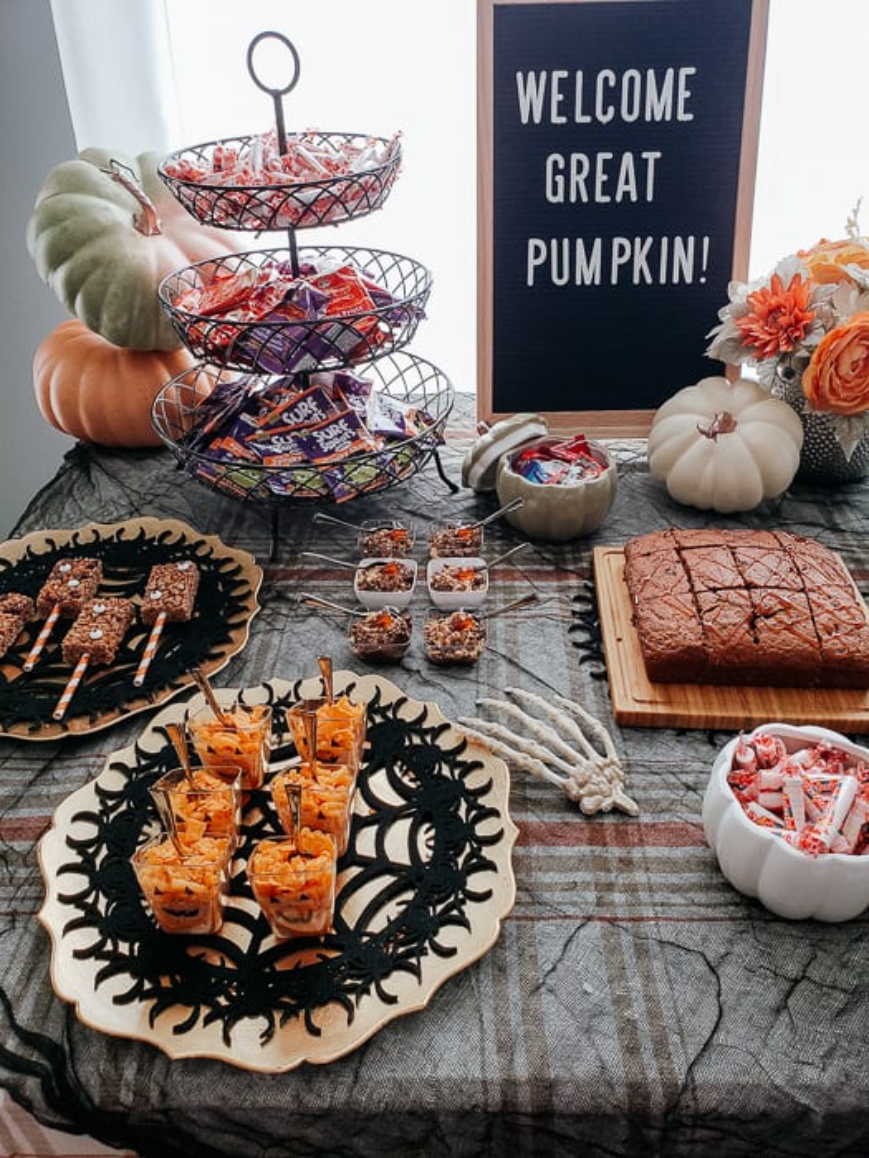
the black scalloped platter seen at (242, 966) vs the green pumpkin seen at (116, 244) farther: The green pumpkin.
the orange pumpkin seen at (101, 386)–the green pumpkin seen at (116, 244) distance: 0.16 metres.
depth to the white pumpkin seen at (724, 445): 1.59 metres.
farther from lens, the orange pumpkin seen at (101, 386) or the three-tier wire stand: The orange pumpkin.
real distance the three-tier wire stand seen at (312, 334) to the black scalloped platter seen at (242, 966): 0.62 metres.
